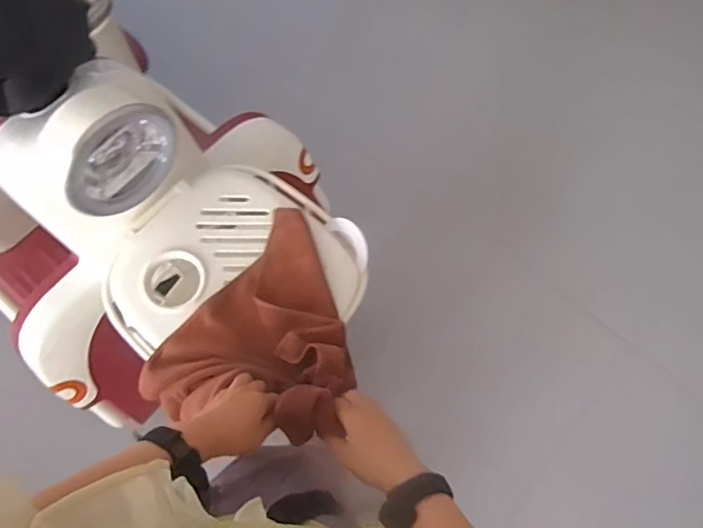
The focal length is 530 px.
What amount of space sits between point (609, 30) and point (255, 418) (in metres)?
1.618

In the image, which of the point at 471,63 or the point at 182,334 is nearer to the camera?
the point at 182,334

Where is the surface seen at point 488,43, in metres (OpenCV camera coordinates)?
(0.445, -0.713, 1.718)

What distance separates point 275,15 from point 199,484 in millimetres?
1374

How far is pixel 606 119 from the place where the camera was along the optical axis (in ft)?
5.486

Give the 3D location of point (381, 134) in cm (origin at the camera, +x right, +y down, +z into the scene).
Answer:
(10.6, -44.9, 184.7)

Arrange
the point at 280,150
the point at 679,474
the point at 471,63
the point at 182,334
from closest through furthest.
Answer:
the point at 182,334 → the point at 280,150 → the point at 679,474 → the point at 471,63

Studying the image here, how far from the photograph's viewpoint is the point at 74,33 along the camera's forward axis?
2.338 feet

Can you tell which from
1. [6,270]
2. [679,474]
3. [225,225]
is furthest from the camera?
[679,474]

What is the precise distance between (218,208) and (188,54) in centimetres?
95.3

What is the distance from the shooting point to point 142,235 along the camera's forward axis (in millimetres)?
755

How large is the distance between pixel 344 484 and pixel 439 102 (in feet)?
4.794

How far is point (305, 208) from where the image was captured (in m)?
0.800

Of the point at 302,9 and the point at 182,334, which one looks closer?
the point at 182,334

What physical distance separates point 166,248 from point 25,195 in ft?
0.706

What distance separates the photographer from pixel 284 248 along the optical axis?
0.742 m

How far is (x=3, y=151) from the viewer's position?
2.269 feet

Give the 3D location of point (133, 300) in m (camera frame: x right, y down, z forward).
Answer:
(-0.311, 0.052, 0.756)

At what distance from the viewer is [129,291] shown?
29.73 inches

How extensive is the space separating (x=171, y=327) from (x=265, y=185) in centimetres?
25.4

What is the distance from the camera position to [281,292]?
0.717 meters

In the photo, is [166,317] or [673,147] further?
[673,147]

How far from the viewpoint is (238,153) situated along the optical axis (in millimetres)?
969
